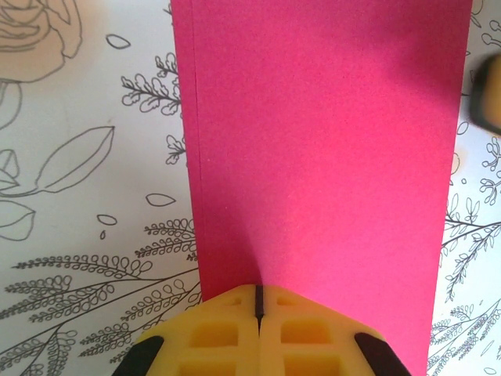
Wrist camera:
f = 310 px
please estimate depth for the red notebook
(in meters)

Approx. 0.090 meters

